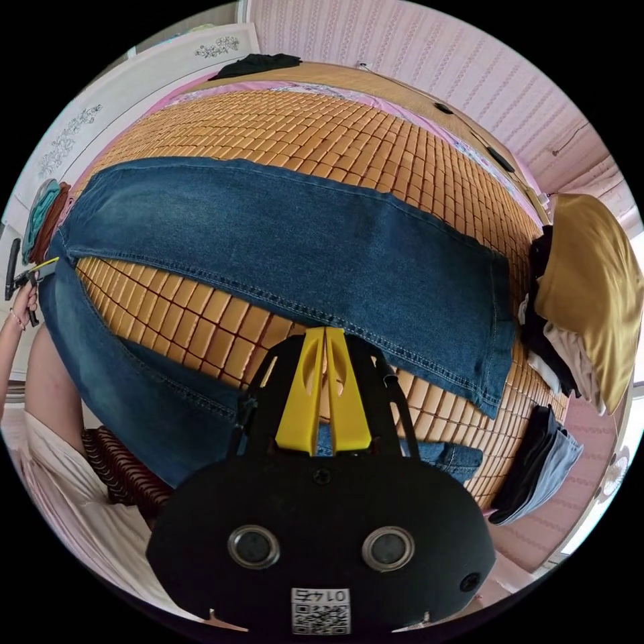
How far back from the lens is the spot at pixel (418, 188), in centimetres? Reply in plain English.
About 23.1 cm from the camera.
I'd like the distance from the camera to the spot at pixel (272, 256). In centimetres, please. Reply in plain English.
Approximately 18.1 cm.
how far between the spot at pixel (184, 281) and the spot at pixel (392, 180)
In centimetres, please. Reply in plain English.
32.1 cm
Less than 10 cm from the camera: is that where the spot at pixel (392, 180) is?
No
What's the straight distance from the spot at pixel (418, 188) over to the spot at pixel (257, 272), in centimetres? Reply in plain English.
About 28.1 cm, straight-line.
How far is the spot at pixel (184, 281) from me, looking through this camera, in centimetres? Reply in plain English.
Estimated at 17.4 cm.
